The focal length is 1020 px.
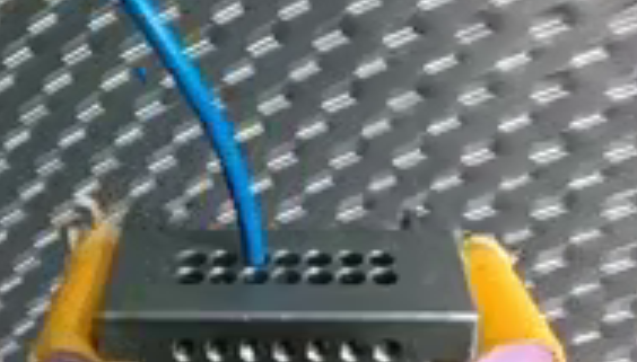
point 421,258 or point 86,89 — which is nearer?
point 421,258

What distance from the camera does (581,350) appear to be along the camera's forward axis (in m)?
0.343

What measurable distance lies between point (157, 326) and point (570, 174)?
0.209 metres

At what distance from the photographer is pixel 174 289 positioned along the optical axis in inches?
4.88

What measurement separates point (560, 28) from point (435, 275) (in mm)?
171

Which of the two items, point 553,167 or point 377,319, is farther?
point 553,167

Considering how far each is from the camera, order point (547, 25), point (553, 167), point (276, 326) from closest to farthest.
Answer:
1. point (276, 326)
2. point (547, 25)
3. point (553, 167)

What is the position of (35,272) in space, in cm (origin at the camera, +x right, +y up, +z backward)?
(-10.2, -3.3, -36.6)

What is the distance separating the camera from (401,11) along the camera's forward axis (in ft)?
0.936

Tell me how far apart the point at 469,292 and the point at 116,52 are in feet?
0.681

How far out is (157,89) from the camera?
31.4 cm

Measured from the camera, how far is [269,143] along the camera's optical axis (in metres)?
0.318

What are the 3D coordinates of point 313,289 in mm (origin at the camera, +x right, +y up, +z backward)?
(-1, -13, -124)

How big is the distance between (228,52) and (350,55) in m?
0.037

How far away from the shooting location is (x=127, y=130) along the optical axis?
32.5 centimetres

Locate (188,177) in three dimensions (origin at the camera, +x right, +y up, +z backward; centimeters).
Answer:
(-4.3, 0.1, -33.1)

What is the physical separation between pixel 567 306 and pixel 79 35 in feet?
0.582

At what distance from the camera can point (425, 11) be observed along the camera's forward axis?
0.285m

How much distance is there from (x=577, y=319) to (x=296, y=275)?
0.747 feet

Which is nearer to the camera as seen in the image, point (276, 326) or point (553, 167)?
point (276, 326)

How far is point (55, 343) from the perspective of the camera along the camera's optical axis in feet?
0.401

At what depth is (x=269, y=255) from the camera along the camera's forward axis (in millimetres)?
130

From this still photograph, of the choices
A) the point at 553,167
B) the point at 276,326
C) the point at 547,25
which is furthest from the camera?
the point at 553,167
